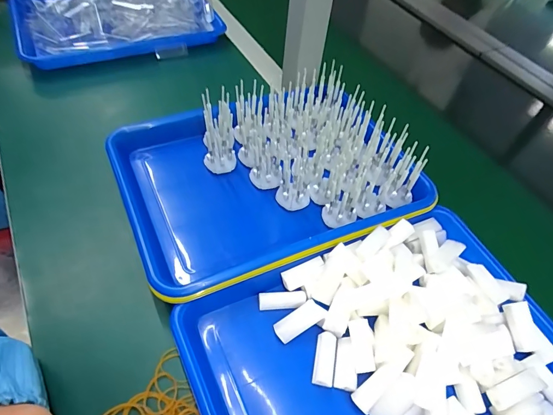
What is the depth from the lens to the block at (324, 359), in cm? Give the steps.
Edges: (327, 331), (321, 386)
Actual size across the view ~ 5.0 cm
Size in pixels = sqrt((327 - 321)**2 + (386 - 331)**2) = 55 px
Focal length ~ 350 px
Depth = focal length * actual size / size in pixels = 350 * 5.0 / 55 = 31.8 cm
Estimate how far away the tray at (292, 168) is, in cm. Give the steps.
Edges: (140, 258), (428, 149)
Actual size across the view ~ 35.8 cm
Size in pixels = sqrt((428 - 140)**2 + (258 - 149)**2) = 308 px
Depth = focal length * actual size / size in pixels = 350 * 35.8 / 308 = 40.7 cm
